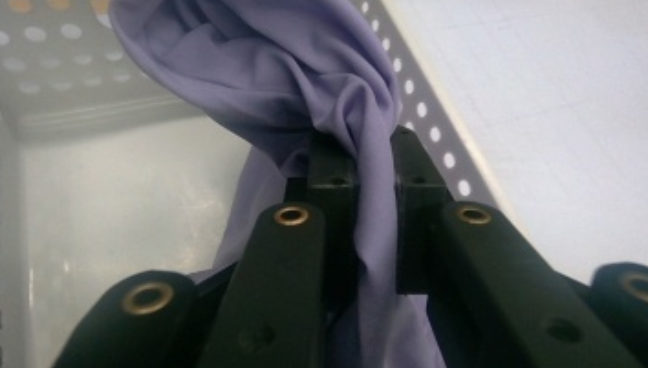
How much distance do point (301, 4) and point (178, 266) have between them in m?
0.151

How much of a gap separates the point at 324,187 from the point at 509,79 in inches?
11.64

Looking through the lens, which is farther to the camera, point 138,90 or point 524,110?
point 524,110

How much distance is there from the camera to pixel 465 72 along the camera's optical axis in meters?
0.318

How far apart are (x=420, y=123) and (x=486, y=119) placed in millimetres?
124

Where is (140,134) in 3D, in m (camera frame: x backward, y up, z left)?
(-0.238, 0.029, 0.108)

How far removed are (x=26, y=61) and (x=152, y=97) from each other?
0.062m

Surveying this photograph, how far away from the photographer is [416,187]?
0.284 ft

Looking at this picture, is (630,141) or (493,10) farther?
(493,10)

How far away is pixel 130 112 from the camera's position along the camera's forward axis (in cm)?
24.2

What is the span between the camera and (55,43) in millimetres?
199

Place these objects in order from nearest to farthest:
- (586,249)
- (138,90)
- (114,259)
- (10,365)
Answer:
(10,365)
(114,259)
(138,90)
(586,249)

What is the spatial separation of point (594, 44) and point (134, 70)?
40.3 cm

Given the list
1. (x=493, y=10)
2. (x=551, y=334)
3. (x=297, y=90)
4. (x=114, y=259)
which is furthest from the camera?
(x=493, y=10)

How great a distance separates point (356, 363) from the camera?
0.089m

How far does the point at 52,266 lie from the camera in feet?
0.647

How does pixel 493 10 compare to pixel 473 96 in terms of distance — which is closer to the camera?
pixel 473 96

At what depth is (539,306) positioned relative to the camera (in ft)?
0.183

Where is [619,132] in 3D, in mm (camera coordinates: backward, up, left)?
(-320, 43, -247)

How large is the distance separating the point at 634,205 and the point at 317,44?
29.5 cm

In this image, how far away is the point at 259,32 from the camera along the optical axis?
115 mm

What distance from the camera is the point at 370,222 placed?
0.086m

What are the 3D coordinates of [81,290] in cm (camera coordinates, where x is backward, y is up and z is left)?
(-19.5, -5.1, 11.7)
